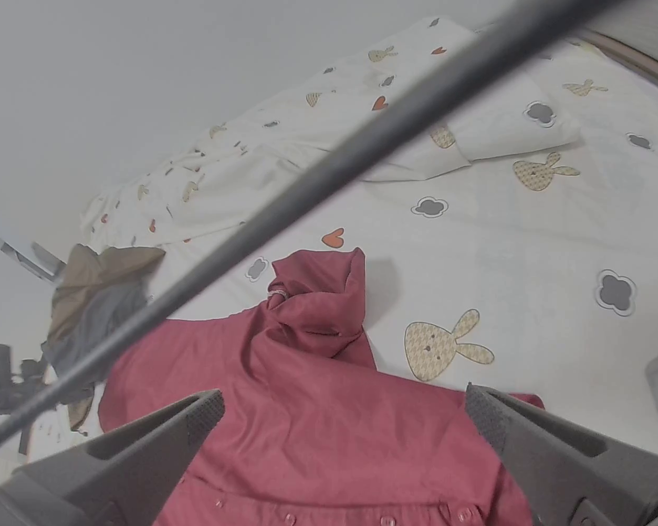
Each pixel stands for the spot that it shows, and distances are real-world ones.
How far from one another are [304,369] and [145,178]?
1.055m

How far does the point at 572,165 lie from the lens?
263 millimetres

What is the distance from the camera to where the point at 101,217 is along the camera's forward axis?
96.0cm

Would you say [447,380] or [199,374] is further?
[199,374]

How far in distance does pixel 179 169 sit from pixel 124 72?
1.607ft

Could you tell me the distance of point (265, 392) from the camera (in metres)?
0.285

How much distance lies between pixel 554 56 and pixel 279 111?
0.704 meters

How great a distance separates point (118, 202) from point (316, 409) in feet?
3.668

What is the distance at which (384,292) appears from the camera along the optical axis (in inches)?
11.87

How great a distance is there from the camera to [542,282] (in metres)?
0.221

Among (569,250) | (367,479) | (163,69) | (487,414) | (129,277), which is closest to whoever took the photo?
(487,414)

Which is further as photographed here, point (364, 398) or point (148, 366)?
point (148, 366)

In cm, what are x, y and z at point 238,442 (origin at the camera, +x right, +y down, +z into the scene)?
(-10.0, 19.5, 25.7)

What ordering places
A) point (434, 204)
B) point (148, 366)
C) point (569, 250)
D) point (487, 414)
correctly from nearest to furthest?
point (487, 414)
point (569, 250)
point (434, 204)
point (148, 366)

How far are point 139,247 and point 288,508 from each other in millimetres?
727

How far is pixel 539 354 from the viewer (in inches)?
7.51

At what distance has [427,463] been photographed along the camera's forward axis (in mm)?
177

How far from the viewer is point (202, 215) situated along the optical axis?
597mm

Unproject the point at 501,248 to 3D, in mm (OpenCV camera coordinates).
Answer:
(186, -16, 262)

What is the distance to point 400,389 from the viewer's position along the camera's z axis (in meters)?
0.211

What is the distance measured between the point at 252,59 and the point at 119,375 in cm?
92.9

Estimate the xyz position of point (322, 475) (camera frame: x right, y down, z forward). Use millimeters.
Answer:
(-8, 186, 202)

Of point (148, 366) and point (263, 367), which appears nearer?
point (263, 367)
